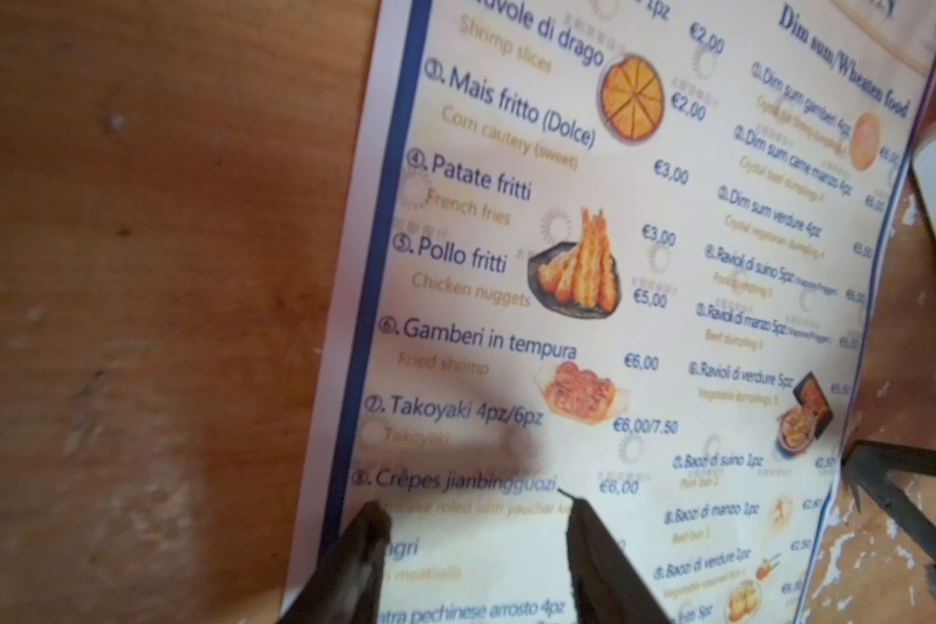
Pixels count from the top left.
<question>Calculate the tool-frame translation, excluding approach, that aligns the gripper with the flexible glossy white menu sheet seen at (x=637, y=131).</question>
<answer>It's 0.044 m to the right and 0.077 m up in the gripper's frame.</answer>
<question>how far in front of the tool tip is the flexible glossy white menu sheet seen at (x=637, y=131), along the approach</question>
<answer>0.051 m more.</answer>
